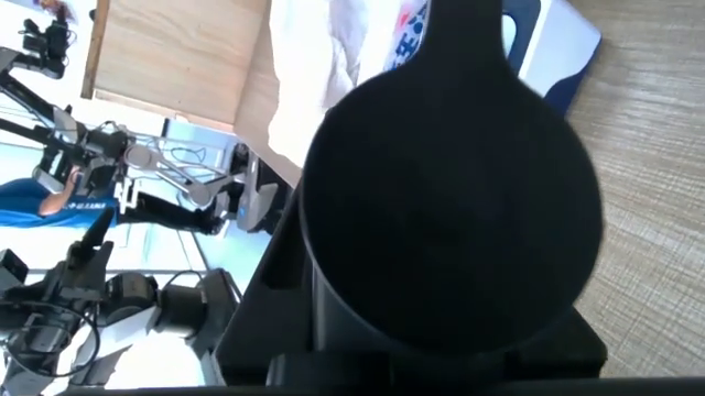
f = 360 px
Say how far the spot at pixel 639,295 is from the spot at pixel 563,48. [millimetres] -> 143 mm
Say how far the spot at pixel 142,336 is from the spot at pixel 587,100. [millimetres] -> 643 mm
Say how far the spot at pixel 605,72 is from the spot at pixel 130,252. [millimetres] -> 2717 mm
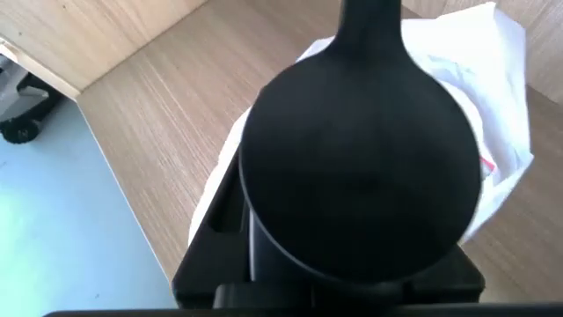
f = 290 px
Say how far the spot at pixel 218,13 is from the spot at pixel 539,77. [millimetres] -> 467 mm
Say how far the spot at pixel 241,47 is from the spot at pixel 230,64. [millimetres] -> 37 mm
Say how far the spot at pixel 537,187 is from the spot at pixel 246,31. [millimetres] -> 449 mm
